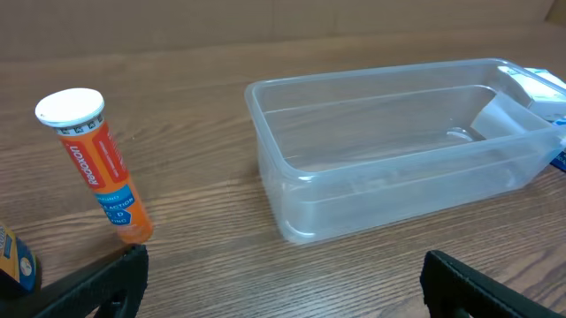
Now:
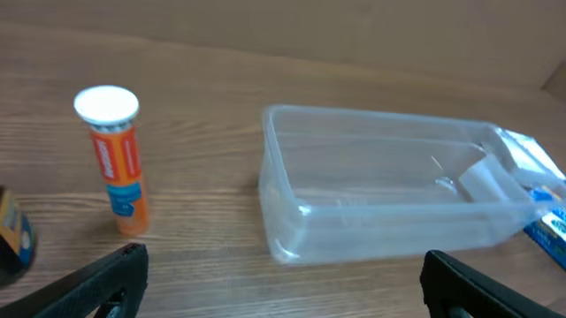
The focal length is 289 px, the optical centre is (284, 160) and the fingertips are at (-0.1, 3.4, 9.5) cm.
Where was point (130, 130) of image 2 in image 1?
[101, 128]
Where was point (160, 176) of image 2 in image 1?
[157, 181]
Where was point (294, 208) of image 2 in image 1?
[294, 180]
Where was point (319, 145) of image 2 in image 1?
[314, 116]
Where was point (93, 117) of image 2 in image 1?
[56, 119]
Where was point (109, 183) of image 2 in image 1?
[96, 191]
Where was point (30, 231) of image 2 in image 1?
[31, 258]
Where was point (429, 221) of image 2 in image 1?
[445, 169]
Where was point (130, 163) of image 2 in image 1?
[112, 166]
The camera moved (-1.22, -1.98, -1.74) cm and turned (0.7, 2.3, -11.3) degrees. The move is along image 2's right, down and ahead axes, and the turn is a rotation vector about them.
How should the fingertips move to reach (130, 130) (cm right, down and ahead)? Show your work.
In image 1: (101, 128)
Lens distortion: small
Corrected for the turn = (101, 128) rotated by (-0.7, -2.3, 11.3) degrees = (95, 94)
Parallax in y = 94 − 130 = -36 px
Pixels from centre = 94 − 160 = -66 px
Depth = (focal length × move down − pixels from centre × move ahead) ÷ parallax = (289 × (-1.98) − (-66) × (-1.74)) ÷ (-36) = (-572.22 − 114.84) ÷ (-36) = -687.06 ÷ (-36) = 19.1 cm
Right of the camera = (x − centre x) × depth ÷ focal length = (130 − 284) × 19.1 ÷ 289 = -10.2 cm
Down from the camera = (y − centre y) × depth ÷ focal length = (130 − 160) × 19.1 ÷ 289 = -2.0 cm
From the fingertips = (right, down, depth) − fingertips = (-10.2, -2.0, 19.1) − (-0.1, 3.4, 9.5) = (-10.1, -5.4, 9.6) cm
Is that point where the fingertips would close? no
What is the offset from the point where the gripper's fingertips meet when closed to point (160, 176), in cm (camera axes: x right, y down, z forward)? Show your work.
In image 1: (157, 181)
Lens distortion: small
Corrected for the turn = (157, 181) rotated by (-0.7, -2.3, 11.3) degrees = (141, 158)
Parallax in x = 141 − 160 = -19 px
Pixels from centre = 141 − 284 = -143 px
Depth = (focal length × move right − pixels from centre × move ahead) ÷ parallax = (289 × (-1.22) − (-143) × (-1.74)) ÷ (-19) = (-352.58 − 248.82) ÷ (-19) = -601.4 ÷ (-19) = 31.7 cm
Right of the camera = (x − centre x) × depth ÷ focal length = (160 − 284) × 31.7 ÷ 289 = -13.6 cm
Down from the camera = (y − centre y) × depth ÷ focal length = (176 − 160) × 31.7 ÷ 289 = 1.8 cm
From the fingertips = (right, down, depth) − fingertips = (-13.6, 1.8, 31.7) − (-0.1, 3.4, 9.5) = (-13.5, -1.6, 22.2) cm
Is that point where the fingertips would close? no
